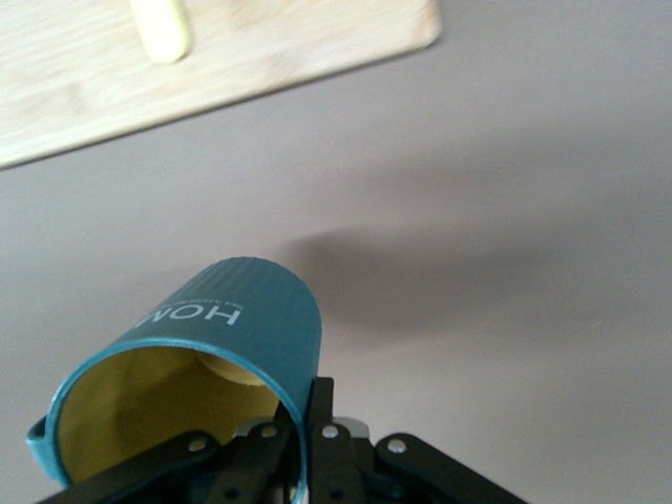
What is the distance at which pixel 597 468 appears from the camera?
344 millimetres

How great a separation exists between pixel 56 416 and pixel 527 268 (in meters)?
0.286

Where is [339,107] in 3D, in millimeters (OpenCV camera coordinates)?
(1, -97, 270)

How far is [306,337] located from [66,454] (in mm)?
82

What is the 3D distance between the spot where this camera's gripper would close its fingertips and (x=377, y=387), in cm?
18.1

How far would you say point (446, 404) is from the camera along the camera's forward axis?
333 mm

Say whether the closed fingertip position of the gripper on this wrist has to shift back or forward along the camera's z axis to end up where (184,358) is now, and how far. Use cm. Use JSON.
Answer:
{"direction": "forward", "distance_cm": 2.7}

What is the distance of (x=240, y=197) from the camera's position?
29.2 cm

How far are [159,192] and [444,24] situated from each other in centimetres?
22.4

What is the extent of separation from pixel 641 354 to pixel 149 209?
0.389m

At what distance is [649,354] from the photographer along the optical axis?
0.310m

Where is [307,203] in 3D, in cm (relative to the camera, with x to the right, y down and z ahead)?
(-2.2, -3.6, 29.0)

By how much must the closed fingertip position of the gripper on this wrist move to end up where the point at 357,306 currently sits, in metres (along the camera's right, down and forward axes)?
(0.025, -0.020, 0.148)

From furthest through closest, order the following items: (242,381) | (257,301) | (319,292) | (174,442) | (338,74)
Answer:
(319,292) > (338,74) > (242,381) > (257,301) > (174,442)

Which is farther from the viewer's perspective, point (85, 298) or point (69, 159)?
point (85, 298)

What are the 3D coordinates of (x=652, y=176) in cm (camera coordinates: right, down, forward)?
(21.2, -5.2, 27.1)

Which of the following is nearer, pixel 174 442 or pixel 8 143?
pixel 174 442

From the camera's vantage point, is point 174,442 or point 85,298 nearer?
point 174,442

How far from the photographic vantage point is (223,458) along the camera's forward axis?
112 millimetres

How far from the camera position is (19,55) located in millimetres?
262

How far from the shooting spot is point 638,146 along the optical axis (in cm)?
26.6

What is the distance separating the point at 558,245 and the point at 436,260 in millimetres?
87

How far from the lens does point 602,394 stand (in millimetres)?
322

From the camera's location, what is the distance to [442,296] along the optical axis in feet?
1.002

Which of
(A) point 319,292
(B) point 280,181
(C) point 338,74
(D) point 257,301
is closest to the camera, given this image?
(D) point 257,301

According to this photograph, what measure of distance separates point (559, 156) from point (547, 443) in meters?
0.237

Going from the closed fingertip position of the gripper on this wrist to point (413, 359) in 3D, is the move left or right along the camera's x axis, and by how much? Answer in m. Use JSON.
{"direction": "right", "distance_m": 0.070}
